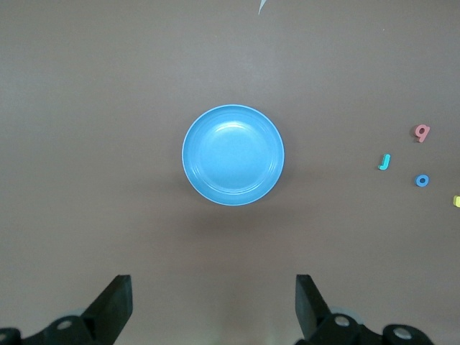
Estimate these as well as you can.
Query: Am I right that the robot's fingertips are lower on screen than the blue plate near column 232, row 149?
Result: Yes.
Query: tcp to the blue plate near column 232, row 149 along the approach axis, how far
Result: 39.7cm.
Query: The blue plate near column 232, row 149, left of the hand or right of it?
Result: Right.
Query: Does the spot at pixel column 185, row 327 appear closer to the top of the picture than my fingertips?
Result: No.
